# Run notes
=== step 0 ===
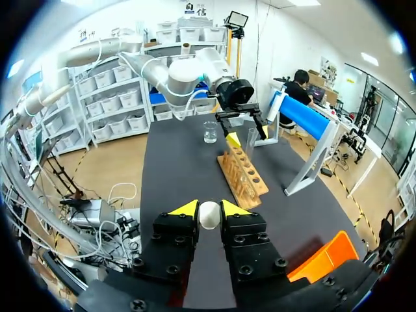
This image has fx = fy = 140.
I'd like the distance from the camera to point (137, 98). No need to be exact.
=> 1.7m
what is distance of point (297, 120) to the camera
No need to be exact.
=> 0.4m
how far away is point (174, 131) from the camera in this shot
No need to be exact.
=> 0.7m
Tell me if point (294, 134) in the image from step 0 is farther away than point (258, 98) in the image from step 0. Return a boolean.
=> False
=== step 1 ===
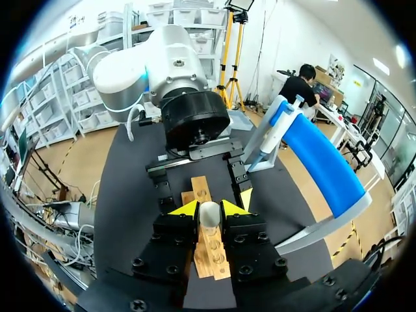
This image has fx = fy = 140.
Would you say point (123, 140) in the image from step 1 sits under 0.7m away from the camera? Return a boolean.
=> True
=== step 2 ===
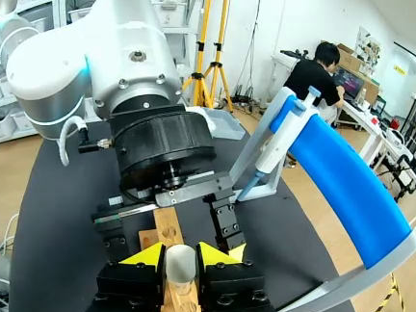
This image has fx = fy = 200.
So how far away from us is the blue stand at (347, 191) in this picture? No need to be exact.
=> 0.2m
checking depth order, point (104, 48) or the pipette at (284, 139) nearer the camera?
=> Point (104, 48)
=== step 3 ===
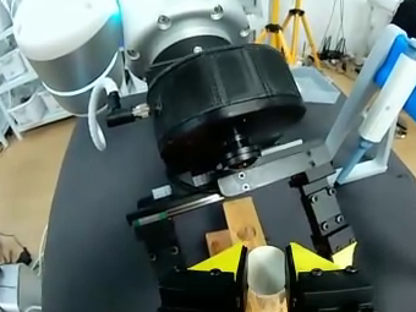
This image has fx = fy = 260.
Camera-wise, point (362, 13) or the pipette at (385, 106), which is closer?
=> The pipette at (385, 106)
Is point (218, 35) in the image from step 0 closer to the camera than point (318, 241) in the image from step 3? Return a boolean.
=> False
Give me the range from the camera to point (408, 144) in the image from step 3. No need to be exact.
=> 1.4m
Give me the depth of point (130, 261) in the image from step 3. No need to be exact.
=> 0.4m
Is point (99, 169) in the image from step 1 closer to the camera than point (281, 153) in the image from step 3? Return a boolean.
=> False
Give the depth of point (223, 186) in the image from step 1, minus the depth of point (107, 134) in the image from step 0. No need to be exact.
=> -1.4m
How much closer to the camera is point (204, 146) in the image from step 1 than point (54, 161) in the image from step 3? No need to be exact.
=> 1.5m
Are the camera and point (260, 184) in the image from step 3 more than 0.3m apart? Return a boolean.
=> False
